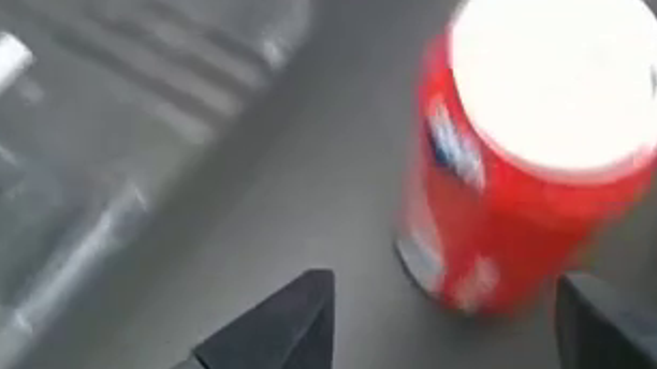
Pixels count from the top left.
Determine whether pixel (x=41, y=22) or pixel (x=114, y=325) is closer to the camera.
pixel (x=114, y=325)
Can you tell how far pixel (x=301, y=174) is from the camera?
roughly 28.5 cm
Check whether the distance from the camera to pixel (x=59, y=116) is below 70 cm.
yes
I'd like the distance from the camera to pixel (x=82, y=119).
roughly 29.5 cm
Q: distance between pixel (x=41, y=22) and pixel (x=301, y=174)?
roughly 13.5 cm
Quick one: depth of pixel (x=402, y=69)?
roughly 30.4 cm
